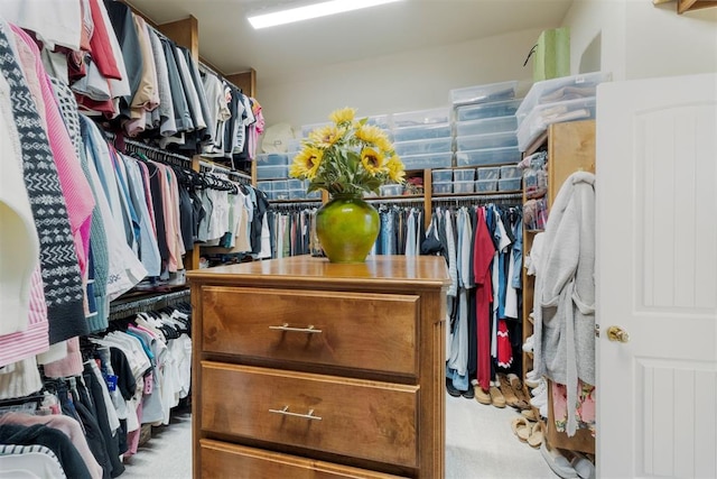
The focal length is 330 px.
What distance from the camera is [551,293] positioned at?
152cm

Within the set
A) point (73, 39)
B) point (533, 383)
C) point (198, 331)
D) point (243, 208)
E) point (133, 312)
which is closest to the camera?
point (198, 331)

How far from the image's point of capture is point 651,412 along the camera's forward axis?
1295mm

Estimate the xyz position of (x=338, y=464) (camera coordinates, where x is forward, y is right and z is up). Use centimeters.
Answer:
(75, -5, -52)

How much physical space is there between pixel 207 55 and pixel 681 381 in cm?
381

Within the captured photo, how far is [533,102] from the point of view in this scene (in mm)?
1896

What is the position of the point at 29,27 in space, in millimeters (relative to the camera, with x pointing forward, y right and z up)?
(1112, -1121, 722)

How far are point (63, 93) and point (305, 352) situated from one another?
1283 mm

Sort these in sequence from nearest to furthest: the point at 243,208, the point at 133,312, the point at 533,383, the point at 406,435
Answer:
1. the point at 406,435
2. the point at 533,383
3. the point at 133,312
4. the point at 243,208

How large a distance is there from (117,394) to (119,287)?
0.67 metres

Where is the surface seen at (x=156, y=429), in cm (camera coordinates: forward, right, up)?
(208, -129, -121)

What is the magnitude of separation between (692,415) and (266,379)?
1.61m

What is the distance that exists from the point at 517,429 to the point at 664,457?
798mm

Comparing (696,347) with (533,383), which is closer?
(696,347)

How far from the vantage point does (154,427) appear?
6.84 feet

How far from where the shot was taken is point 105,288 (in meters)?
1.21

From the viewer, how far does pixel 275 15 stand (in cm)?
227

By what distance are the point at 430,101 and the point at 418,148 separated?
0.62m

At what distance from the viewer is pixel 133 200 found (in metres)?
1.68

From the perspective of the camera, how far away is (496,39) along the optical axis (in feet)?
9.24

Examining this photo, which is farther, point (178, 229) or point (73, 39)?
point (178, 229)

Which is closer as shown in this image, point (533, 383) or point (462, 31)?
point (533, 383)

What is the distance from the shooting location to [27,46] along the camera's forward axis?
2.83 ft
